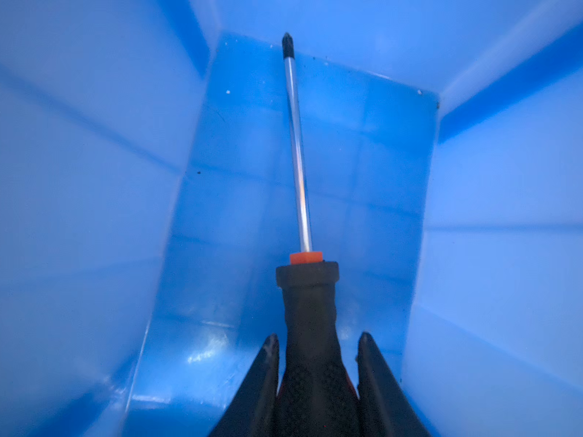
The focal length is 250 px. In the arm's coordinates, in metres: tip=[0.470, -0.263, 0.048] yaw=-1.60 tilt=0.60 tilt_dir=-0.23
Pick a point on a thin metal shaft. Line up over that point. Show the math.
Thin metal shaft: pixel (290, 64)
Spot straight below the gripper: (319, 353)
Error right in the picture ≈ -0.012 m
Error up in the picture ≈ 0.125 m
Picture right, in the arm's axes = (cos(yaw), sin(yaw)) = (cos(-1.60), sin(-1.60)) = (-0.029, -1.000)
Picture up, in the arm's axes = (-sin(yaw), cos(yaw)) = (1.000, -0.029)
Move = error right · picture right + error up · picture up = -0.012 · (-0.029, -1.000) + 0.125 · (1.000, -0.029) = (0.125, 0.008) m
Target = tip + move = (0.470, -0.263) + (0.125, 0.008) = (0.595, -0.255) m
Length of the move = √(0.125² + 0.008²) = 0.125 m
Already lined up (within 0.02 m)? 0.125 ≥ 0.02, so no
